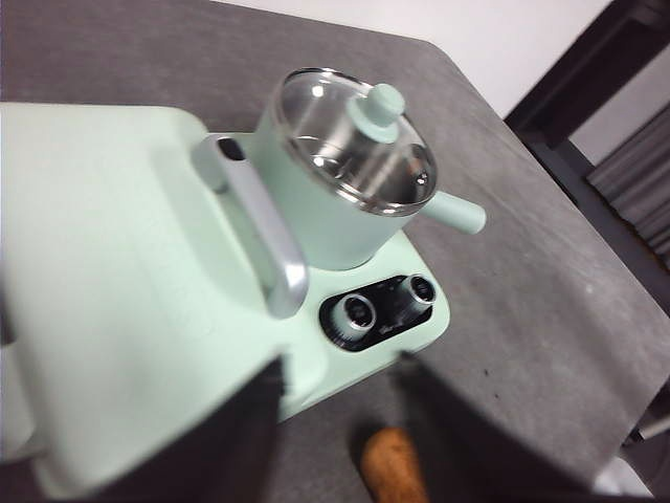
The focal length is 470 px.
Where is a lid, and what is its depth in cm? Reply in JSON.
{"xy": [348, 130], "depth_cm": 38.6}
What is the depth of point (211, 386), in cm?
26.9
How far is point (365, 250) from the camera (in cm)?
40.6
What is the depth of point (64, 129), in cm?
31.9
